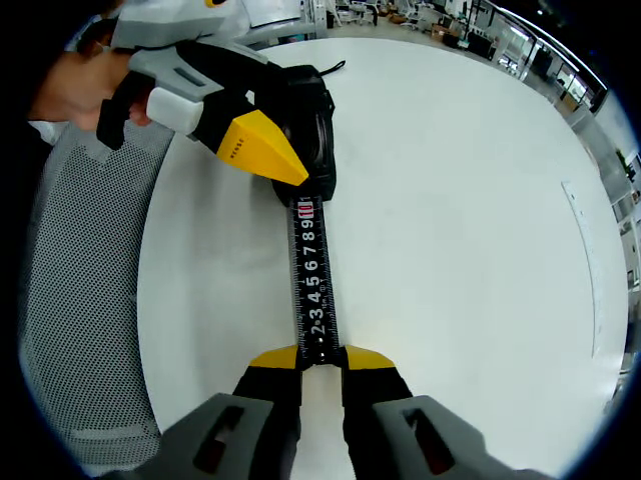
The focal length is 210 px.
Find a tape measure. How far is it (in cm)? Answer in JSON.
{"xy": [318, 345], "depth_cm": 11.2}
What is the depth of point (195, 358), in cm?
12.8
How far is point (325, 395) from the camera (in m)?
0.117
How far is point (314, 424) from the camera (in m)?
0.110
